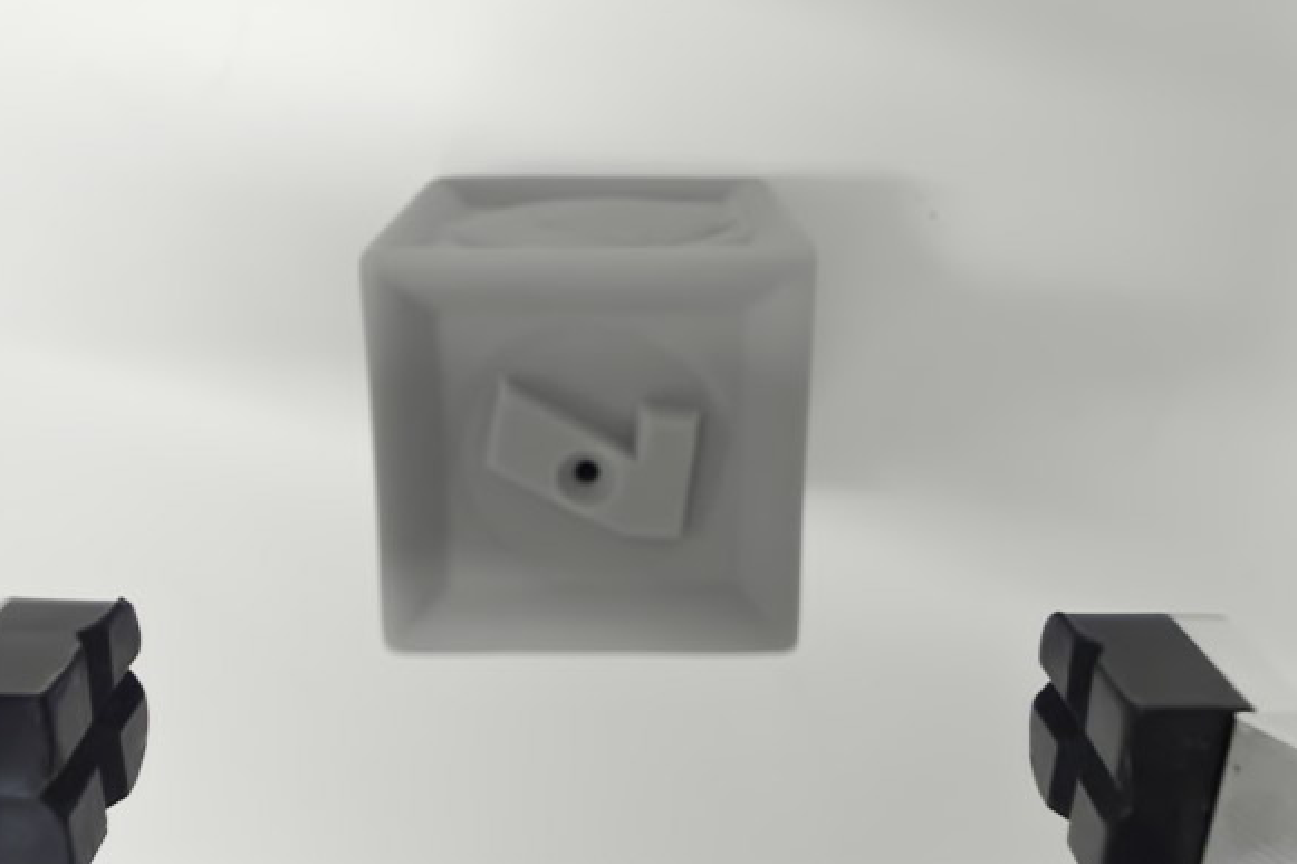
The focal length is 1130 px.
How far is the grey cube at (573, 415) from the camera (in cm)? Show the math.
Physical span ≈ 5.4 cm
Opposite edges: (373, 415), (804, 415)
Span in the image = 804 − 373 = 431 px
Depth = focal length × physical span / span in the image = 1130 × 5.4 / 431 = 14.2 cm
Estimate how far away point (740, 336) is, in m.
0.14
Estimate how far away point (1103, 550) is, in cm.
20.4
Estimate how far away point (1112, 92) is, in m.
0.18
